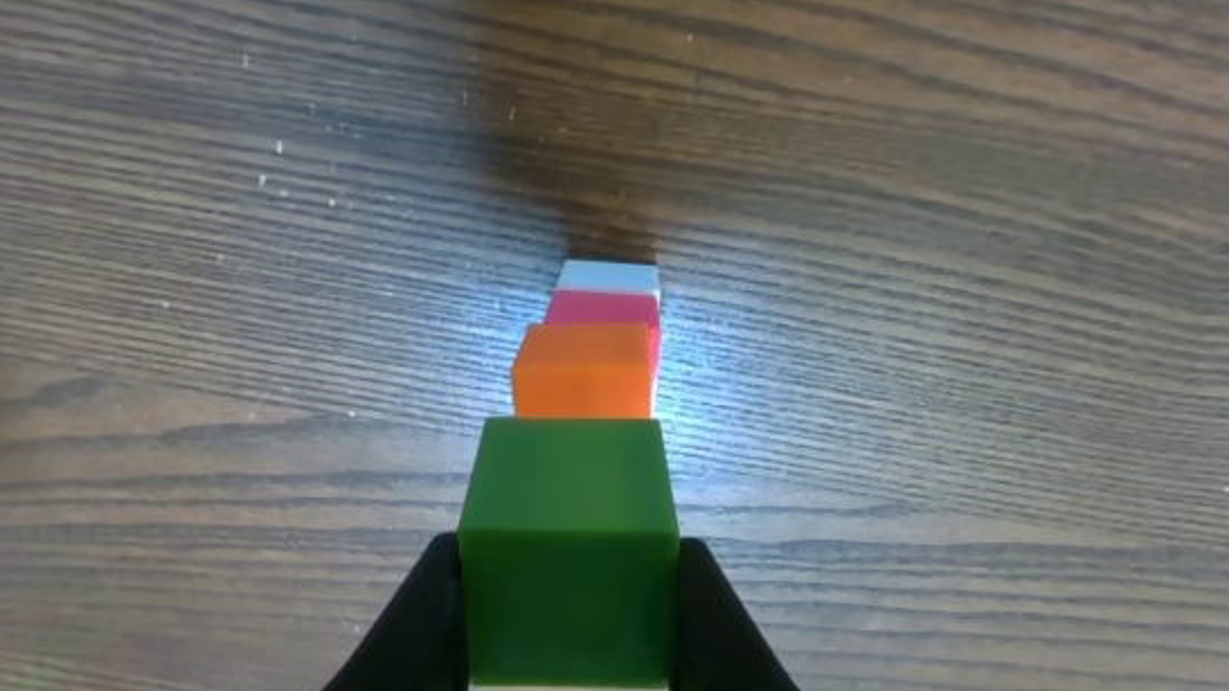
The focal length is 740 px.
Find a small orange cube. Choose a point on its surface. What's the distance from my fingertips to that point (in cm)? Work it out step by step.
Where the fingertips would meet: at (570, 579), depth ~ 9.9 cm
Small orange cube: at (586, 372), depth ~ 13.8 cm
Ahead = object depth - fingertip depth = 13.8 - 9.9 = 3.9 cm
Right of the fingertips ~ 0.3 cm
Down from the fingertips ~ -2.7 cm
Distance = sqrt(ahead**2 + right**2 + down**2) = sqrt(3.9**2 + 0.3**2 + (-2.7)**2) = 4.8 cm
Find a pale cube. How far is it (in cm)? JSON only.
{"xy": [608, 277], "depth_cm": 19.1}
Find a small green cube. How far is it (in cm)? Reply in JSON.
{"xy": [568, 530], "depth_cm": 8.7}
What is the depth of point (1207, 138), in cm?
18.3
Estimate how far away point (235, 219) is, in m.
0.209
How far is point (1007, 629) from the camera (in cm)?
23.5
